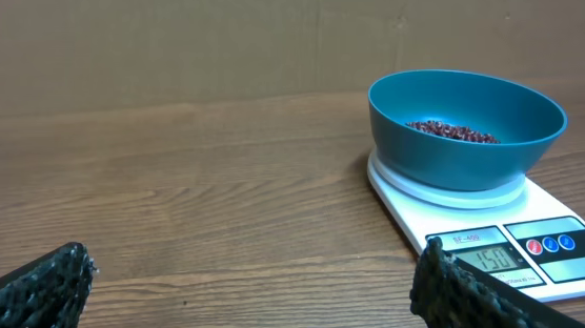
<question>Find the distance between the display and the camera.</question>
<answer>10.7 in</answer>
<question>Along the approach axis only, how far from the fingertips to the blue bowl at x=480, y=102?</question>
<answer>11.6 in</answer>
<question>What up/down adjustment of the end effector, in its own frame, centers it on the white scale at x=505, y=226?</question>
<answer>Down 4.9 in</answer>
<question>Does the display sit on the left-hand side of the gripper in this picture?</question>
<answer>No</answer>
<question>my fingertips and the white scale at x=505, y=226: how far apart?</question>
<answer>11.7 in</answer>
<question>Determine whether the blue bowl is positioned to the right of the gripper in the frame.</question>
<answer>Yes</answer>
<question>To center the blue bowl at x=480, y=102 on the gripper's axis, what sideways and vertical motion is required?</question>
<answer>Right 9.9 in, down 2.2 in</answer>
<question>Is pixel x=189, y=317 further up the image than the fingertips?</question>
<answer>No</answer>
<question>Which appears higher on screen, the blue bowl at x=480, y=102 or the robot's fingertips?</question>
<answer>The blue bowl at x=480, y=102</answer>
